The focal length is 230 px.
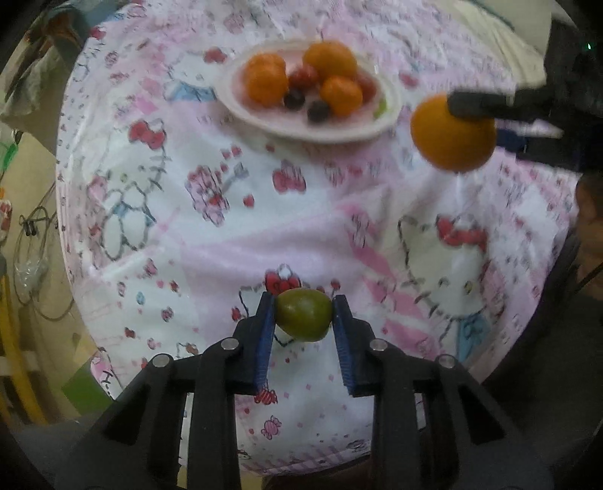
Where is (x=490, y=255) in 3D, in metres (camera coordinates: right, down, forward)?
(0.178, 0.013, 0.167)

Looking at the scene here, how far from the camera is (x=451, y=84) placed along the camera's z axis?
247 mm

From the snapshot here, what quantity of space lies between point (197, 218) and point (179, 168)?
4.8cm

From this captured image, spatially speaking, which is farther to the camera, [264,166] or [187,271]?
[264,166]

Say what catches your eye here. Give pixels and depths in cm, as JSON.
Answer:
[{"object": "pink cartoon-cat cloth", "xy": [233, 241], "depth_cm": 15.6}, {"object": "small green fruit", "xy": [303, 318], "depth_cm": 11.5}]

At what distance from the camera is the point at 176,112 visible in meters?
0.172

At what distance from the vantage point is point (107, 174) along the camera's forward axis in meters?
0.143

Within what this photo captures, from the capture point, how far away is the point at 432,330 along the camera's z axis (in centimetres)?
14.1

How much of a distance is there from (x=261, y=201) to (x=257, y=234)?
27 mm

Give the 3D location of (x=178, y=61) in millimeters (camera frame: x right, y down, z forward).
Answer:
(-163, -236, 201)

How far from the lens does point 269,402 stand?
123mm

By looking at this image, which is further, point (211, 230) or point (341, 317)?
point (211, 230)

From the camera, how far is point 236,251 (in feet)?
0.502

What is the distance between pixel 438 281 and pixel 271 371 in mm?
140

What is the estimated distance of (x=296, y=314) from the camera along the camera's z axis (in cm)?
11.6

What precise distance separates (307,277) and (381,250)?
0.064 metres

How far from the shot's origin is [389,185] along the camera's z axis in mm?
194
